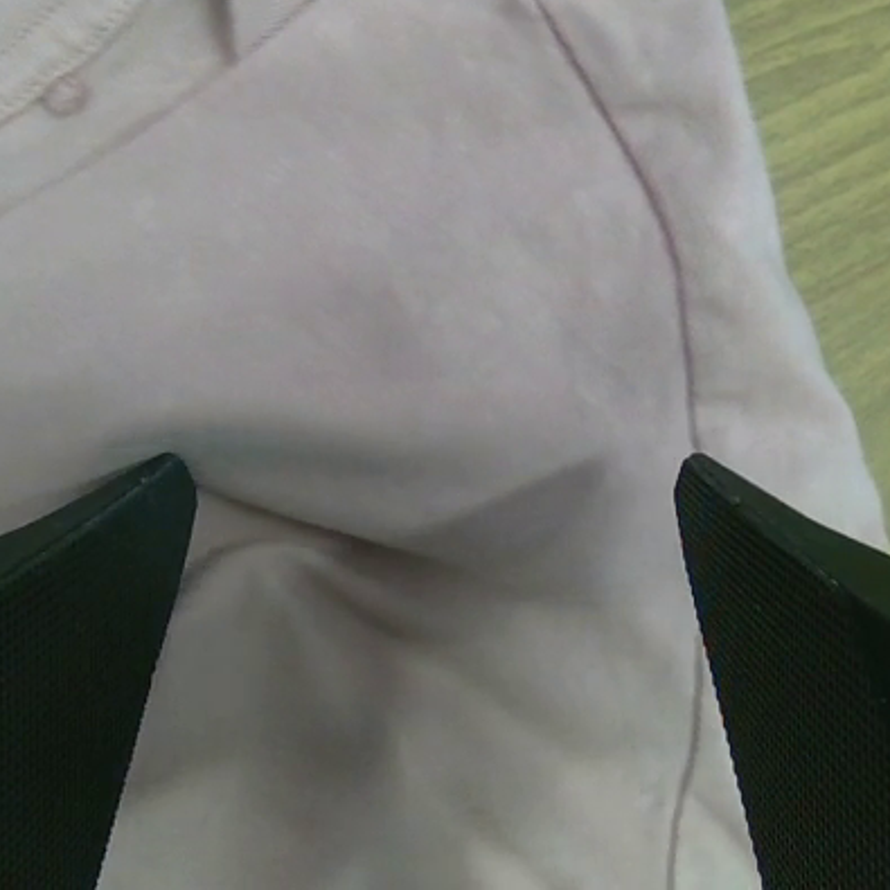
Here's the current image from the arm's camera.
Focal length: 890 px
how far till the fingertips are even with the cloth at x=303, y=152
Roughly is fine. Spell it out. Five centimetres.
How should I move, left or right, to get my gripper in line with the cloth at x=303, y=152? Left.
